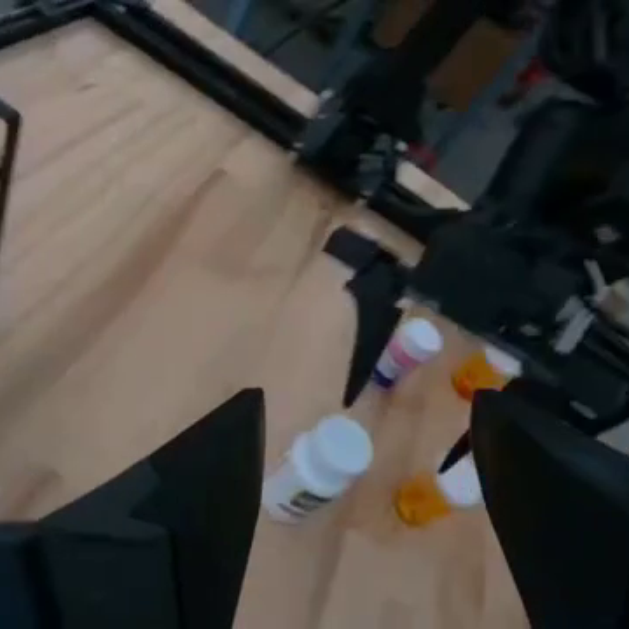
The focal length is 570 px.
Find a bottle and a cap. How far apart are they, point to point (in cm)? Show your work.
Bottle: at (331, 448), depth ≈ 37.9 cm
Cap: at (460, 483), depth ≈ 45.7 cm
Gap in the image plane ≈ 11.5 cm
Depth gap = 45.7 - 37.9 = 7.8 cm
Distance = √(gap in the image plane² + depth gap²) = √(11.5² + 7.8²) = 13.9 cm
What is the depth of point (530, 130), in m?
0.30
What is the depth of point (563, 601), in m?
0.07
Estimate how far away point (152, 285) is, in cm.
50.5
